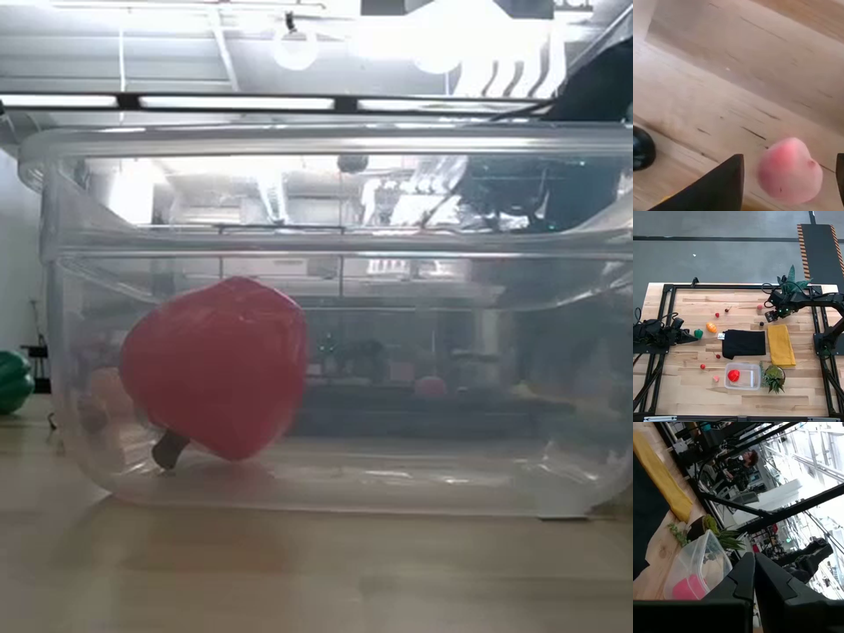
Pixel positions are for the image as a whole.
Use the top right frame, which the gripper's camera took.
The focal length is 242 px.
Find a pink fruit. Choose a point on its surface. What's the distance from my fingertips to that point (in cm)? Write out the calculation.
Where the fingertips would meet: at (793, 163), depth ≈ 10.9 cm
Pink fruit: at (789, 171), depth ≈ 12.0 cm
Ahead = object depth − fingertip depth = 12.0 − 10.9 = 1.1 cm
Right of the fingertips ≈ -0.1 cm
Down from the fingertips ≈ 0.6 cm
Distance = √(ahead² + right² + down²) = √(1.1² + (-0.1)² + 0.6²) = 1.3 cm
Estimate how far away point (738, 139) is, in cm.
13.9
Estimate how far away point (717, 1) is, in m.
0.129
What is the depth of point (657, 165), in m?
0.147
